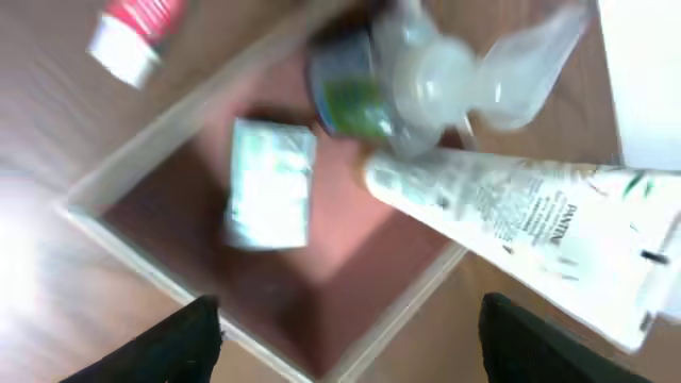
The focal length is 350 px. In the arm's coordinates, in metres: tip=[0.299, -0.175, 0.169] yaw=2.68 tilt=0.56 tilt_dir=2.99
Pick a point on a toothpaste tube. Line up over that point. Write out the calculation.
Toothpaste tube: at (570, 223)
Going straight down, the gripper lands at: (210, 174)
Error right in the picture: about 0.117 m
Error up in the picture: about 0.003 m
Picture right, in the arm's axes = (cos(yaw), sin(yaw)) = (cos(2.68), sin(2.68)) = (-0.895, 0.445)
Picture up, in the arm's axes = (-sin(yaw), cos(yaw)) = (-0.445, -0.895)
Move = error right * picture right + error up * picture up = 0.117 * (-0.895, 0.445) + 0.003 * (-0.445, -0.895) = (-0.106, 0.049) m
Goal = tip + move = (0.299, -0.175) + (-0.106, 0.049) = (0.193, -0.126) m
Distance to move = sqrt((-0.106)^2 + 0.049^2) = 0.117 m
Lined up before moving (within 0.02 m)? 0.117 >= 0.02, so no
